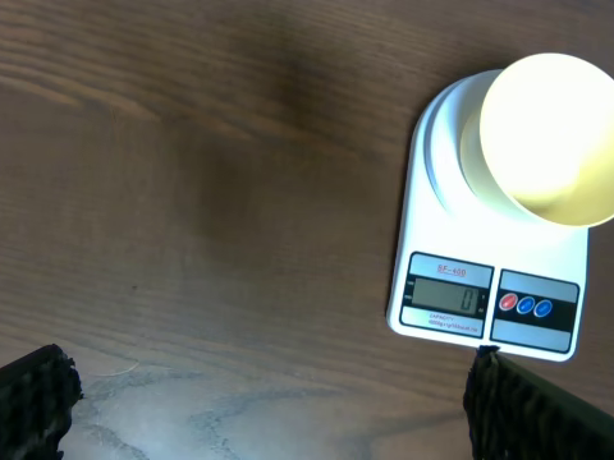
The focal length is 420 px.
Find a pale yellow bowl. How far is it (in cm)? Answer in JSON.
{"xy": [551, 139], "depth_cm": 30.9}
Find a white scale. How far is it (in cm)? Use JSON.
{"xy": [490, 268], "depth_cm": 31.2}
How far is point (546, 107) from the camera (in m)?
0.309
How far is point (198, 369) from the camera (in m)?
0.296
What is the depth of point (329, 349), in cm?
31.0
